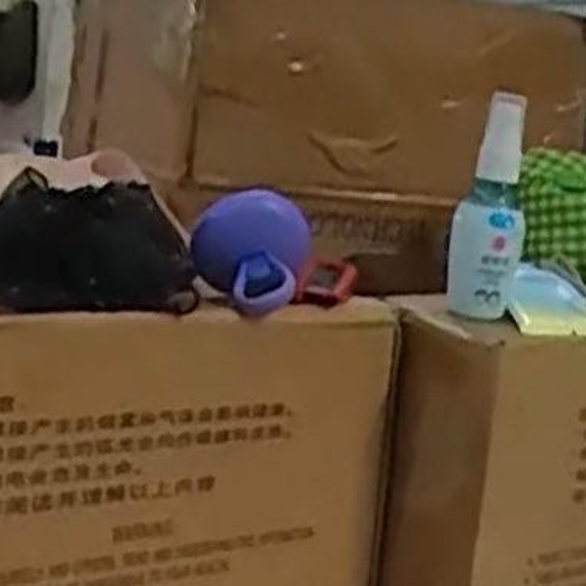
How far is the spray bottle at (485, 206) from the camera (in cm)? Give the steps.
Endpoints: (511, 92), (473, 319)
Actual size ≈ 12.5 cm
Size in the image = √((511 − 473)² + (319 − 92)²) = 230 px
Focal length ≈ 1140 px
Depth = focal length × actual size ÷ size in the image = 1140 × 12.5 ÷ 230 = 62.0 cm
